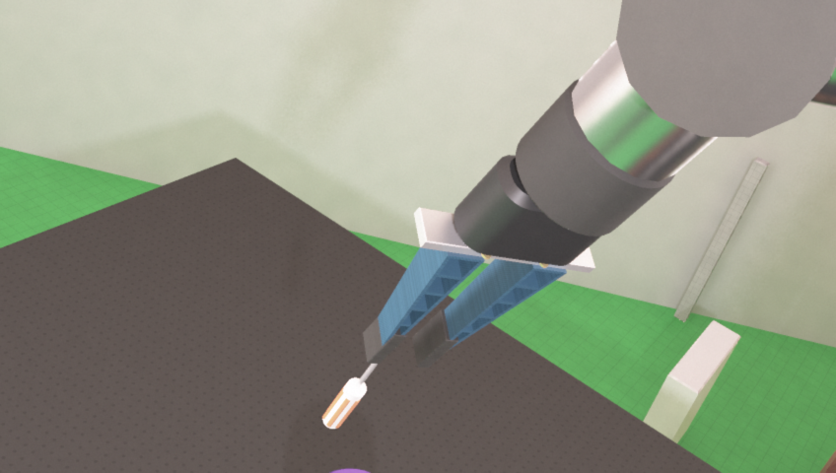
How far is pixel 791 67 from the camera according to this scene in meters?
0.302

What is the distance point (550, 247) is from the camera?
0.435m

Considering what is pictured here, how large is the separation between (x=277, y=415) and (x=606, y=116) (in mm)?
706

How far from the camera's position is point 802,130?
2.674 meters

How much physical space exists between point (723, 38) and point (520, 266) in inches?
7.30

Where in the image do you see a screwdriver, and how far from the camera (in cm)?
[346,400], 57.9 cm

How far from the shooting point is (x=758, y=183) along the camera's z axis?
2.721m

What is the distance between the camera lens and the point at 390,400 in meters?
1.046

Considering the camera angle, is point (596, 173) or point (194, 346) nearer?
point (596, 173)

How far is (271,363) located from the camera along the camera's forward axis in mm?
1049

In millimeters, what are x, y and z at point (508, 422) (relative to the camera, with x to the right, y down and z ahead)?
(104, 214, 1063)

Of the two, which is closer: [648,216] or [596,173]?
[596,173]

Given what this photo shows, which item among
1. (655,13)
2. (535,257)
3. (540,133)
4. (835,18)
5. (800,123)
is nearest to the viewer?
(835,18)

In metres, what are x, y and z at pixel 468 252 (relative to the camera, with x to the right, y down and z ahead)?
(0.024, 0.008, 0.438)

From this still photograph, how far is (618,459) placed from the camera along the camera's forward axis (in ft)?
3.467

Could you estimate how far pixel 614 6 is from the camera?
2510mm

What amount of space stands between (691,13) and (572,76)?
7.798 feet

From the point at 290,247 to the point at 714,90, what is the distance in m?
0.960
